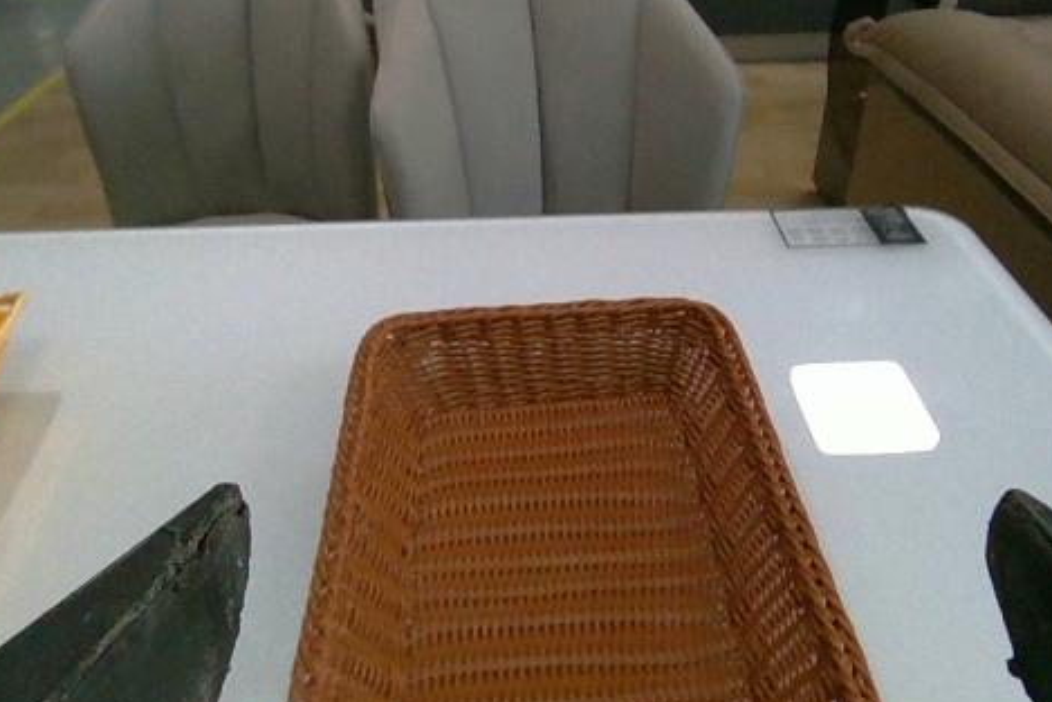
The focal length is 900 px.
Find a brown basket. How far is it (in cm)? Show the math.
Location: (577, 626)
Edge pixels: (312, 583), (820, 553)
Size in the image = √((820 − 312)² + (583 − 553)²) = 509 px
Real size ≈ 24.1 cm
Distance = focal length × real size / size in the image = 900 × 24.1 / 509 = 42.6 cm
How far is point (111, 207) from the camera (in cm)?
142.6
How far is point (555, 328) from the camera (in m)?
0.602
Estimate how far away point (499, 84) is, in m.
1.112
